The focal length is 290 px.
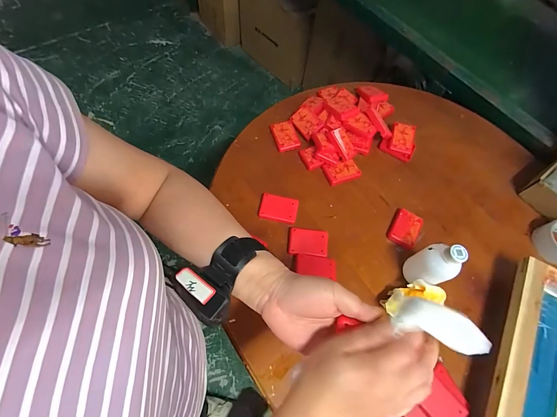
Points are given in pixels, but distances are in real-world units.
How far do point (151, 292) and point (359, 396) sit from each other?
0.190 m

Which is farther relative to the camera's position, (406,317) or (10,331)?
(406,317)

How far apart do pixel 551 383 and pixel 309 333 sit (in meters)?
0.509

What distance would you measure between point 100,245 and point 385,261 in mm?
545

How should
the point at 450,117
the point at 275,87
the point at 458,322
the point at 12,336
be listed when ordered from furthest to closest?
the point at 275,87
the point at 450,117
the point at 458,322
the point at 12,336

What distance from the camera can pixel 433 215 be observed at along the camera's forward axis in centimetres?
68.0

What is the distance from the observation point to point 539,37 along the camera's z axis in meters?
1.503

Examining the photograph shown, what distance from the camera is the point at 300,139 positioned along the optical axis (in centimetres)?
72.3

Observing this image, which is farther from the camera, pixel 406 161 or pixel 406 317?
pixel 406 161

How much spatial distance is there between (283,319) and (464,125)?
0.799 m

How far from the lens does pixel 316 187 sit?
26.44 inches

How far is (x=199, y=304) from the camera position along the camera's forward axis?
0.281m

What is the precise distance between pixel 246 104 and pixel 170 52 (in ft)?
2.350

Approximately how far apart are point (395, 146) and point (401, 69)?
84.6cm

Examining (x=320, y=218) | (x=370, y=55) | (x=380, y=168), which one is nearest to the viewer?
(x=320, y=218)

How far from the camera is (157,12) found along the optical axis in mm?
2187

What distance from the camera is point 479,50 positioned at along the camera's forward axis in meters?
1.688

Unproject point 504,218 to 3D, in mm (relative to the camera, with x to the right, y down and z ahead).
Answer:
(526, 22, 682)

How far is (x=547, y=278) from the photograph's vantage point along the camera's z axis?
544 mm

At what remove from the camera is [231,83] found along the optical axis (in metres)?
1.840

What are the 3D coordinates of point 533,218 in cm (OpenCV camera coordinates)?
(59.1, 2.2, 67.9)

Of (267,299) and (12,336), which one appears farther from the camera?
(267,299)

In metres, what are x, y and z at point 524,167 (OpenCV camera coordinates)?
(0.631, -0.104, 0.752)
